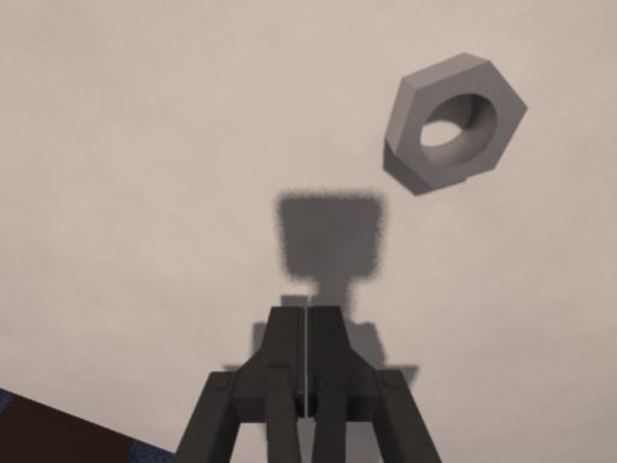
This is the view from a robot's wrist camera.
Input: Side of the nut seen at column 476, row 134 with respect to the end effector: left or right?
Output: Right
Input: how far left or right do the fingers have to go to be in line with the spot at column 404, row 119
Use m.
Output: Right 0.023 m
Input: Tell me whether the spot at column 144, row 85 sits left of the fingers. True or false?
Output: True
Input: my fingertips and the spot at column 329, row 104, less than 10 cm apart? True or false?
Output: True
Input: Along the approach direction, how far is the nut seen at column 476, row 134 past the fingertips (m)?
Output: Around 0.011 m
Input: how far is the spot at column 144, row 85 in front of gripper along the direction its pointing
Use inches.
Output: Around 0.8 in
